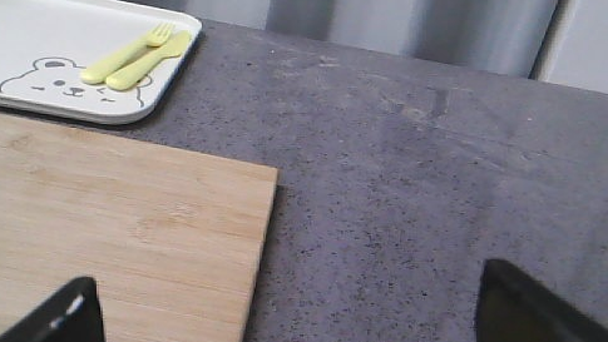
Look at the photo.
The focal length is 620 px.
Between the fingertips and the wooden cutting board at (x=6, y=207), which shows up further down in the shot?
The fingertips
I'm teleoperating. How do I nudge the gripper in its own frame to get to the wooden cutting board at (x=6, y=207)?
Left: 0.164 m; down: 0.088 m; forward: 0.223 m
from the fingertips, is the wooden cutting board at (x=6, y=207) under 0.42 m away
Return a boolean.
True
